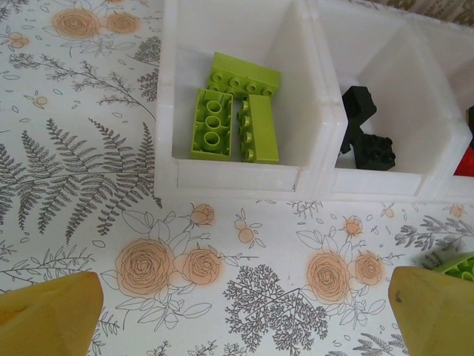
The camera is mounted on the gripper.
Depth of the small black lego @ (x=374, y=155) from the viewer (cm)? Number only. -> 27.6
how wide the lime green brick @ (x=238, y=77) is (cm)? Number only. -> 3.4
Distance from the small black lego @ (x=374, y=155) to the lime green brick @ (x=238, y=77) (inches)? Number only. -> 5.9
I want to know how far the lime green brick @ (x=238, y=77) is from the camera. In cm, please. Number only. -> 26.0
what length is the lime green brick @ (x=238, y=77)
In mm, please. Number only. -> 62
